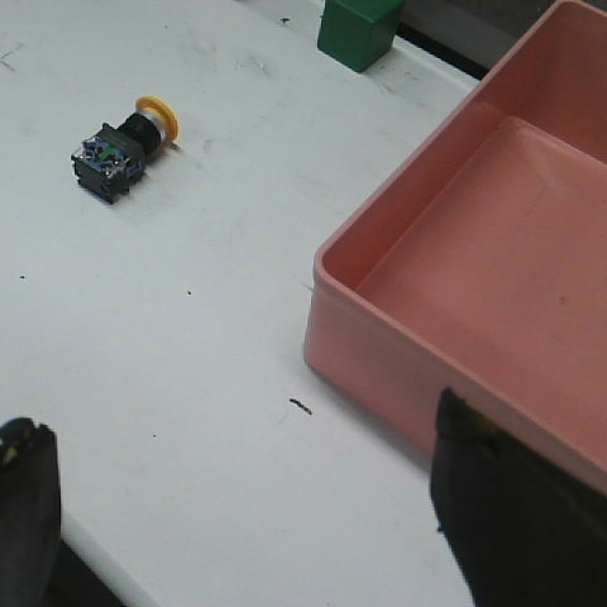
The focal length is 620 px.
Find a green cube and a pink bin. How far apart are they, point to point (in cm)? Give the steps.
Green cube: pixel (357, 30), depth ~ 50.7 cm
Pink bin: pixel (481, 277), depth ~ 42.1 cm
Difference in the image plane ~ 21.1 cm
Depth difference = 50.7 - 42.1 = 8.6 cm
Straight-line distance = sqrt(difference in the image plane**2 + depth difference**2) = sqrt(21.1**2 + 8.6**2) = 22.8 cm
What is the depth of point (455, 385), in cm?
28.3
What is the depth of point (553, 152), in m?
0.492
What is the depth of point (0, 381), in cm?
36.2
